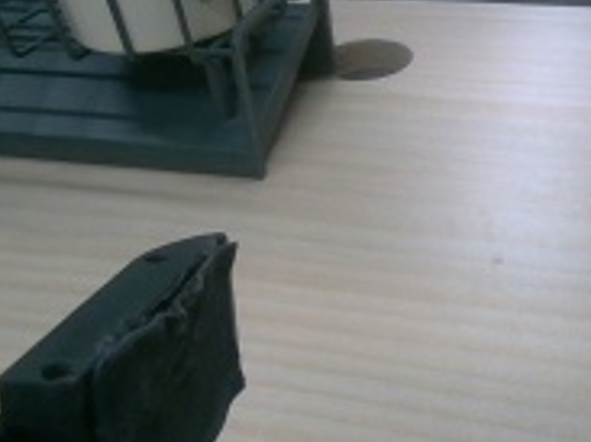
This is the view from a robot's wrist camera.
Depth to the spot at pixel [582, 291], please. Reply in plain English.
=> The camera sees the spot at pixel [582, 291] at a depth of 8.3 inches.
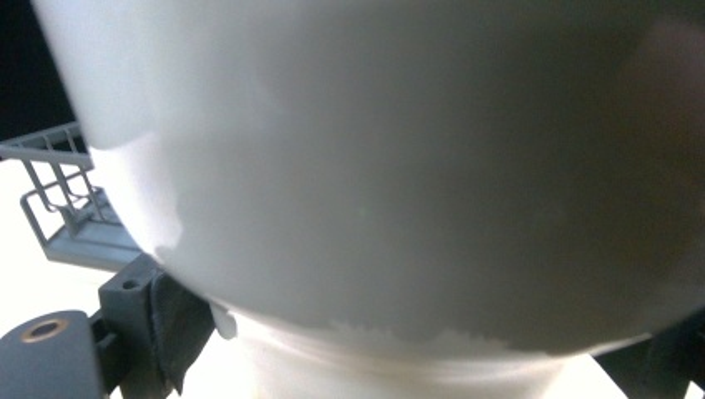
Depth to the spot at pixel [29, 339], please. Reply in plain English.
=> The camera sees the spot at pixel [29, 339] at a depth of 2.4 inches.
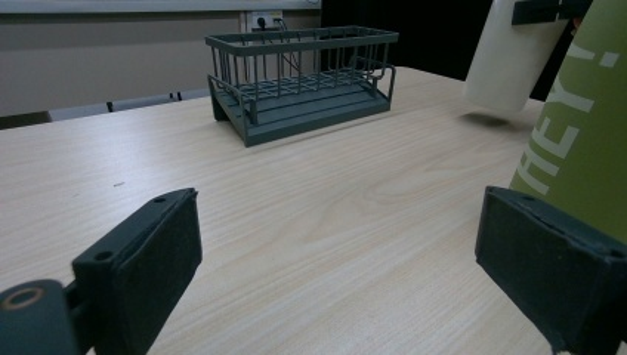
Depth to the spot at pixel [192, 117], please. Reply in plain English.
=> The camera sees the spot at pixel [192, 117] at a depth of 16.8 inches.
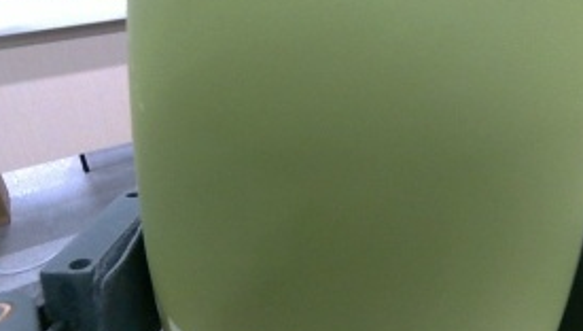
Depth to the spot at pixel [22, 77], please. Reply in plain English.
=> The camera sees the spot at pixel [22, 77] at a depth of 47.0 inches.
